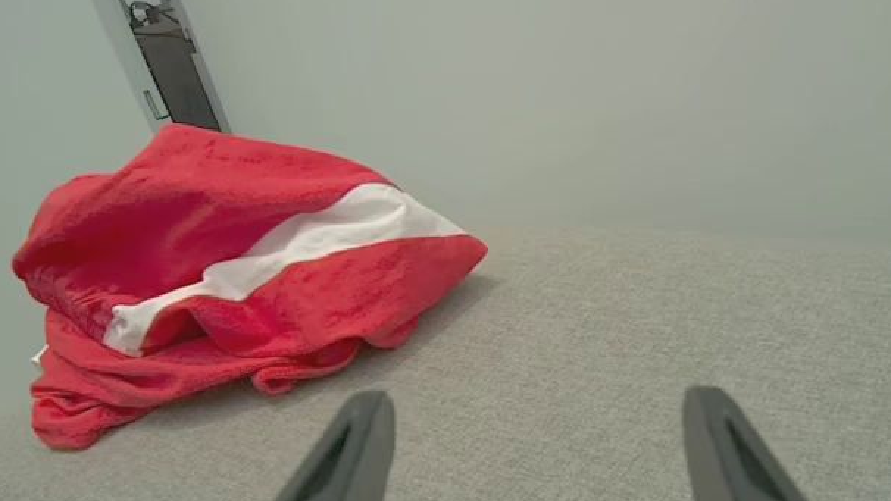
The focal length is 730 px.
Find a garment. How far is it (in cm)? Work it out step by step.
Location: (234, 251)
Opposite edges: (45, 309), (420, 204)
Apparent span = √((420 − 45)² + (309 − 204)²) = 389 px
Actual span ≈ 21.4 cm
Depth = focal length × actual span ÷ apparent span = 730 × 21.4 ÷ 389 = 40.2 cm
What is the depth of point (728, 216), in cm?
74.4
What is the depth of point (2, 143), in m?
0.755
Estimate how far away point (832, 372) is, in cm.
29.4
